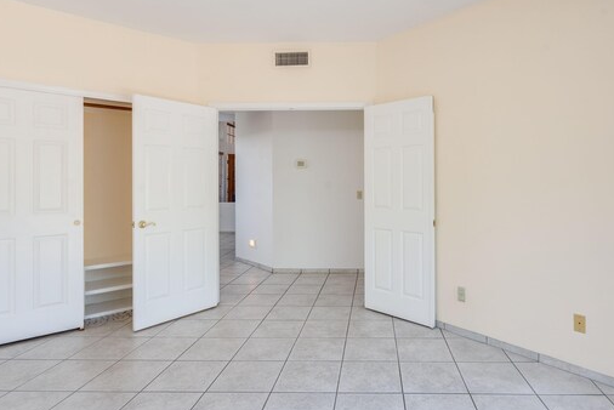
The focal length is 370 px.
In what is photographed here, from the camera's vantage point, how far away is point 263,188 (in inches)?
219

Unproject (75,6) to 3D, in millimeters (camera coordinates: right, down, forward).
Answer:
(-1928, -1656, 3006)

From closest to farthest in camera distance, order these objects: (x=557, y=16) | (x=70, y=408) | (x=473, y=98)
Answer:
(x=70, y=408) → (x=557, y=16) → (x=473, y=98)

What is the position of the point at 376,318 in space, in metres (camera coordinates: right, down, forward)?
(0.67, 1.08, 3.66)

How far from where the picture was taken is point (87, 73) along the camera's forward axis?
326 centimetres

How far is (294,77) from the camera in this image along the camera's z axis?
12.6ft

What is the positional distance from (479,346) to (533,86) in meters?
2.03

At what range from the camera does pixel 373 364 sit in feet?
8.93

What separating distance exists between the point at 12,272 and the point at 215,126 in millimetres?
2142

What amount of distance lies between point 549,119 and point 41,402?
12.3 feet

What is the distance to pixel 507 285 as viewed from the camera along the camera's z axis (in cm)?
297

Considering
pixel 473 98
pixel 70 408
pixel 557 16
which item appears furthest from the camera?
pixel 473 98

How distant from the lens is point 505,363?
2764 mm

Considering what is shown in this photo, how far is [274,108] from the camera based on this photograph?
389 centimetres

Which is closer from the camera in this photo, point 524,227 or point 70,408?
point 70,408

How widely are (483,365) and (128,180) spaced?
12.9 ft

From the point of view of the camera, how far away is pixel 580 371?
8.52 feet

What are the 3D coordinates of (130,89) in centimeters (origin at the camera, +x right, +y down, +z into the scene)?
(-169, -111, 350)

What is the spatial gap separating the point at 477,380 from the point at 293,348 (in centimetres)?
130

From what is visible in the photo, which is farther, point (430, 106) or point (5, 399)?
point (430, 106)

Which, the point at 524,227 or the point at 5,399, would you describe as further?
the point at 524,227

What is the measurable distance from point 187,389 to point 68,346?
1.32 meters

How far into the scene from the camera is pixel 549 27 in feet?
8.67
